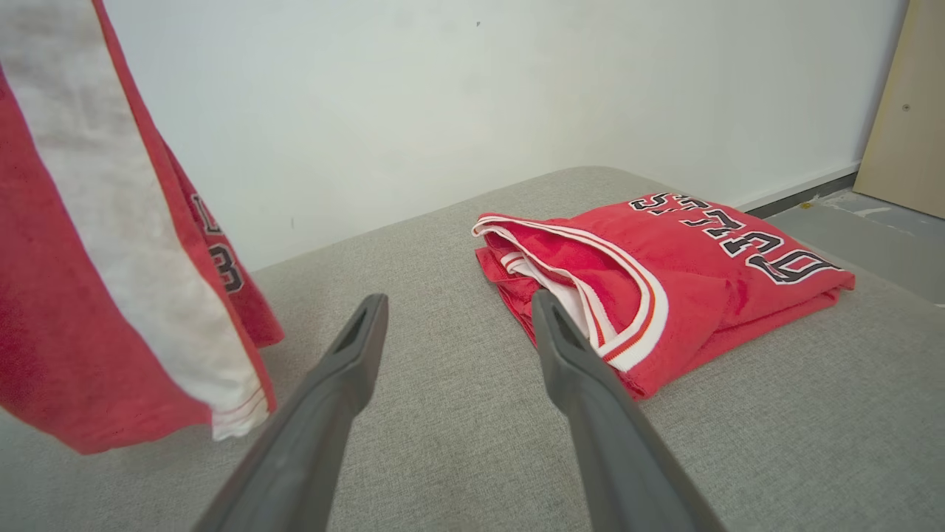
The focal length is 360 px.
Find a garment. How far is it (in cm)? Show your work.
Pixel: (677, 278)
Edge pixels: (512, 311), (848, 272)
Apparent span = √((848 - 512)² + (311 - 272)²) = 338 px
Physical span ≈ 21.3 cm
Distance from the camera = focal length × physical span / apparent span = 360 × 21.3 / 338 = 22.7 cm
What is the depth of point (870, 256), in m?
0.639
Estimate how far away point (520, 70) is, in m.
0.563
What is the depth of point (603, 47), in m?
0.571
